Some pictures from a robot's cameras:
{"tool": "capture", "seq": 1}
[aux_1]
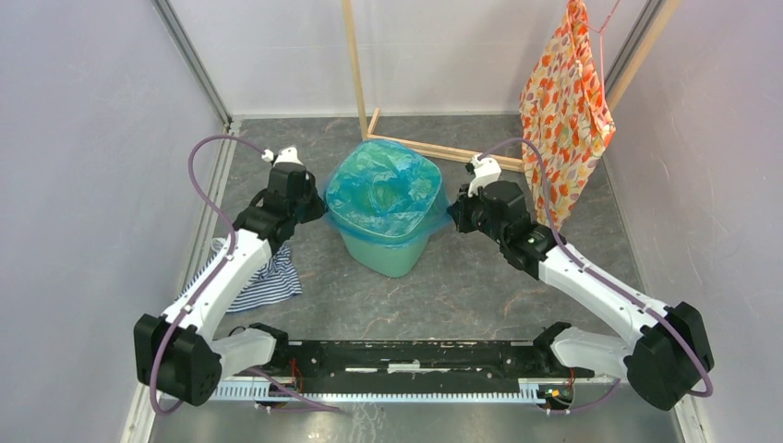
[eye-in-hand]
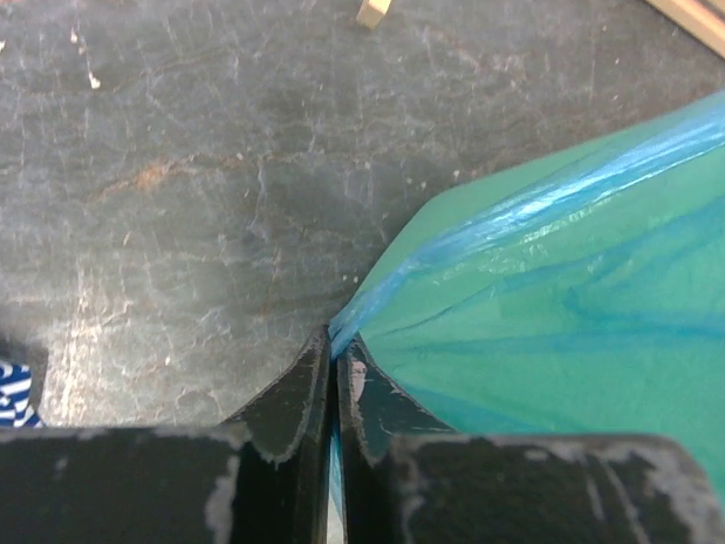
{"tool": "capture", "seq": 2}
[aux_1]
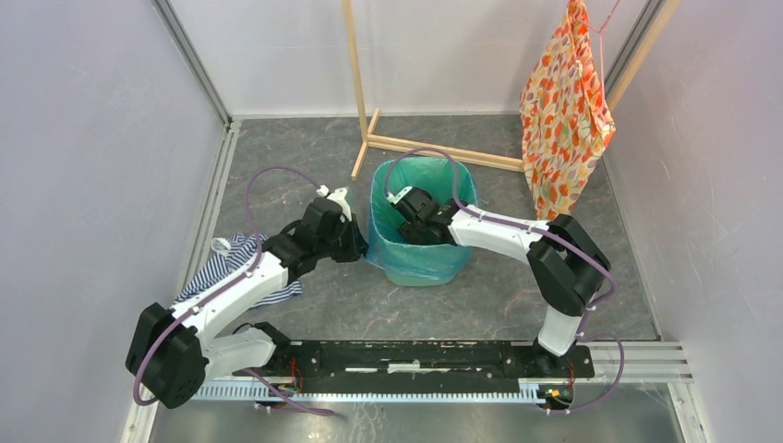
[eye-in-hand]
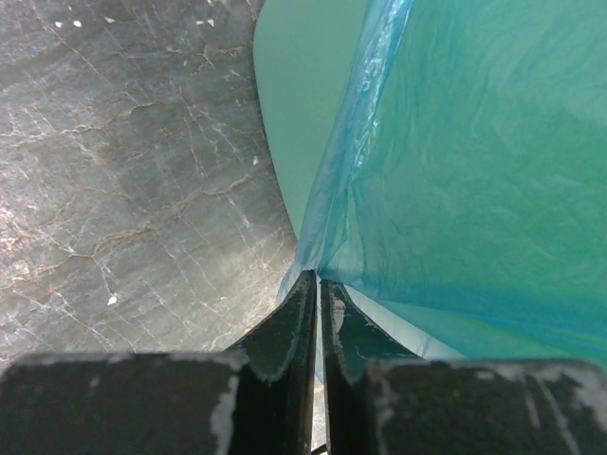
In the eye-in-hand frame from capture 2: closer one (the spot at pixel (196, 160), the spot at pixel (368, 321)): spot at pixel (368, 321)
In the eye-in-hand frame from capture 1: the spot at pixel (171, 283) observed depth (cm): 28
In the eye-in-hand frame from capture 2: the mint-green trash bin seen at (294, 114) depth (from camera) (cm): 22
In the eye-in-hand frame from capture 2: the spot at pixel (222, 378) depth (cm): 3
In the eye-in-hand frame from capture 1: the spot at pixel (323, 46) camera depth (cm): 31
